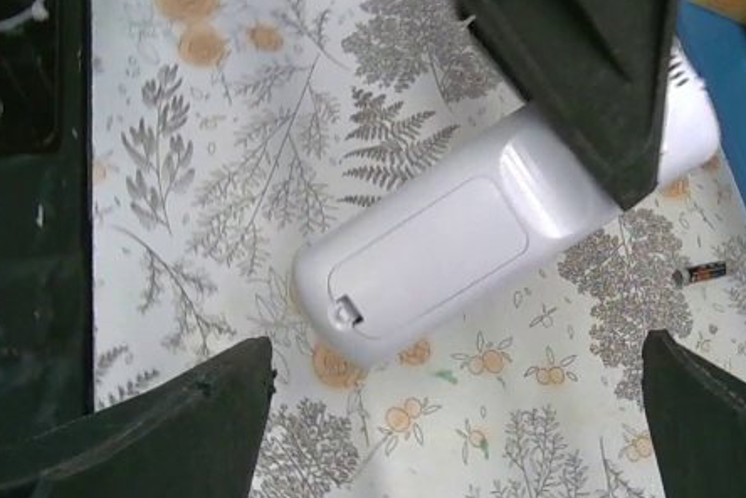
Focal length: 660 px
> How far is it from the fingertips to the white remote at <429, 253> (cm)? A rough figure will do.
6 centimeters
